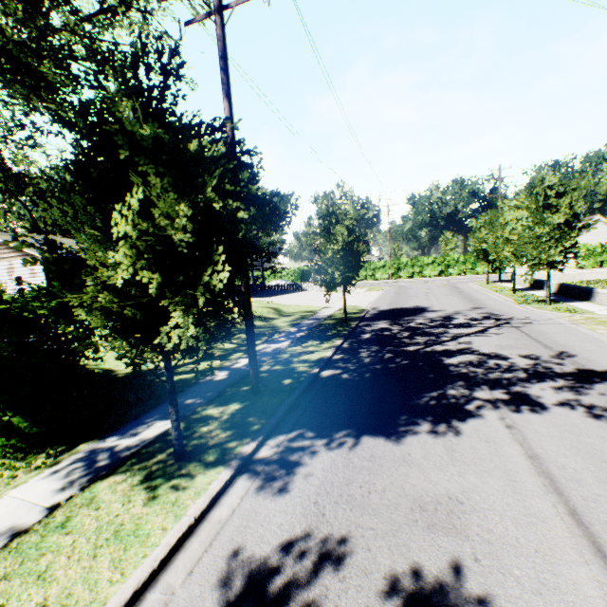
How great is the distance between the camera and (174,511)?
4.11 m

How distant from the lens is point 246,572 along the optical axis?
3.32 m

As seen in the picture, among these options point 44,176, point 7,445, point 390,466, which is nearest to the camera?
point 390,466

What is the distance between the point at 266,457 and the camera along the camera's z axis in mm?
5328

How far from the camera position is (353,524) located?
382 centimetres

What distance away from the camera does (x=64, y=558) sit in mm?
3531

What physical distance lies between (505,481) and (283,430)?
149 inches

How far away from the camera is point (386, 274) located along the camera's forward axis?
1957 inches

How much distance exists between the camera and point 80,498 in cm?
450

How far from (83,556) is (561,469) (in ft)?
21.1

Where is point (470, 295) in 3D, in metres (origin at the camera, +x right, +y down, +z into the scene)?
(13.35, -0.64, 24.20)

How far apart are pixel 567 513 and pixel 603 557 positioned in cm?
56

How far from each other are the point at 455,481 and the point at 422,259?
47182 mm

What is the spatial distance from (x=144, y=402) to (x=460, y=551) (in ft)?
24.9

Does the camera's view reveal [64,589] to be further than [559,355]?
No

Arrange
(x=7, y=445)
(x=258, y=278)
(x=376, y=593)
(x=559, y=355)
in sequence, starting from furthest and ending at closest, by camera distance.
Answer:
(x=258, y=278), (x=559, y=355), (x=7, y=445), (x=376, y=593)

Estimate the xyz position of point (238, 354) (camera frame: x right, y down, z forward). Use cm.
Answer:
(-258, 202, 1207)

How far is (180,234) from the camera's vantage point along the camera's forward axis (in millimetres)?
3881

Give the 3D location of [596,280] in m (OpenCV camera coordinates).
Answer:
(26.06, -2.07, 27.03)

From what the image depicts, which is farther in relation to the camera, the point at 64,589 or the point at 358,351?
the point at 358,351

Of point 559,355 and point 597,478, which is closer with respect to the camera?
point 597,478

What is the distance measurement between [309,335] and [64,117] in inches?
445

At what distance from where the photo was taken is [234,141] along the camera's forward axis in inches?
215
